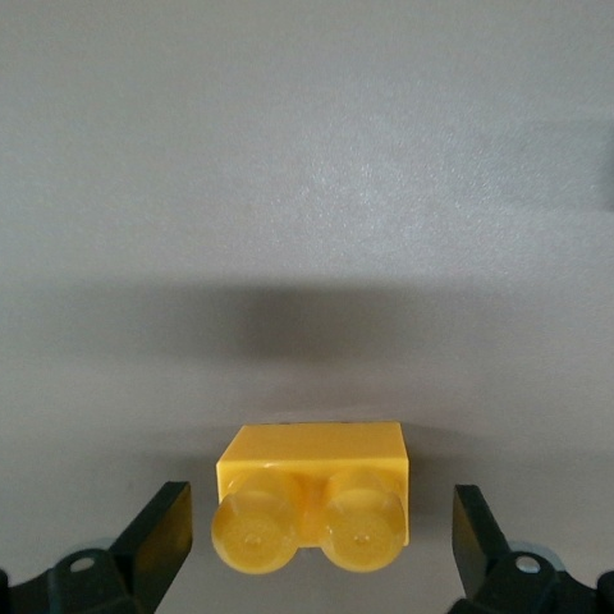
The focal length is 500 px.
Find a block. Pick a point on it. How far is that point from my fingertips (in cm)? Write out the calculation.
Where the fingertips would meet: pixel (323, 500), depth ≈ 16.4 cm
Block: pixel (315, 485), depth ≈ 15.7 cm
Forward = object depth - fingertip depth = 15.7 - 16.4 = -0.7 cm
Right of the fingertips ≈ -0.2 cm
Down from the fingertips ≈ -0.7 cm
Total distance = sqrt(forward^2 + right^2 + down^2) = sqrt((-0.7)^2 + (-0.2)^2 + (-0.7)^2) = 1.0 cm
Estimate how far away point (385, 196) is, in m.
0.178
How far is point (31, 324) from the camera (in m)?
0.184
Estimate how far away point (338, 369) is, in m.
0.187
